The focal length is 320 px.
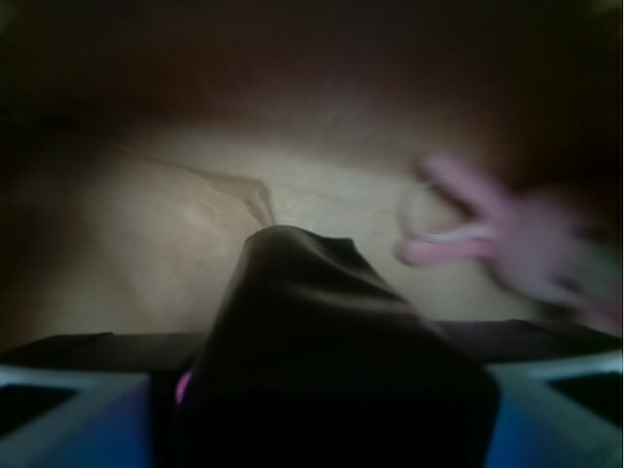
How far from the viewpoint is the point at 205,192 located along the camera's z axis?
0.418 ft

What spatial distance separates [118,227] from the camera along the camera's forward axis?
0.13 metres

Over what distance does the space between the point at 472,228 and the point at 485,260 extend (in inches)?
0.65

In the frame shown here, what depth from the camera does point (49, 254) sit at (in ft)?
0.41

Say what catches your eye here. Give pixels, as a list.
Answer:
- black box [331, 360]

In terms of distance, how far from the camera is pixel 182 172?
0.414 ft

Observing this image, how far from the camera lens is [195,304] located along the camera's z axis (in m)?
0.13

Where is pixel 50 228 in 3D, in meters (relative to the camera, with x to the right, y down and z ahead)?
(-0.101, -0.004, 0.125)

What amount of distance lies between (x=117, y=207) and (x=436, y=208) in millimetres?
129

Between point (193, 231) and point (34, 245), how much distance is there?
67mm

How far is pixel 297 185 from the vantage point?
0.423ft

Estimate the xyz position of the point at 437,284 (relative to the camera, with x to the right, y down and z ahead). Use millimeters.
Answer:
(59, 19, 132)

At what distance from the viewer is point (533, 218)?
115 millimetres

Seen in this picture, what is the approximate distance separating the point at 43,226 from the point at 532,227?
193 millimetres

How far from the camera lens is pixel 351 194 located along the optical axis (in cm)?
13.0
